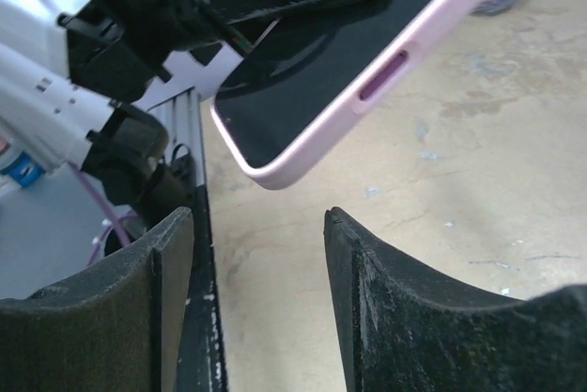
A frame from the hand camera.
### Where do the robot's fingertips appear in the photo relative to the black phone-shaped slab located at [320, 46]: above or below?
below

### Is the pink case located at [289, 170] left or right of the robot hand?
right

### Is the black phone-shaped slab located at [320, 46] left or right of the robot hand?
right

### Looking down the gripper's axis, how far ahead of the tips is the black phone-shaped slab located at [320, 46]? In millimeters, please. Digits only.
43

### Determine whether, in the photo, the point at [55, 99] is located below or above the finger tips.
above

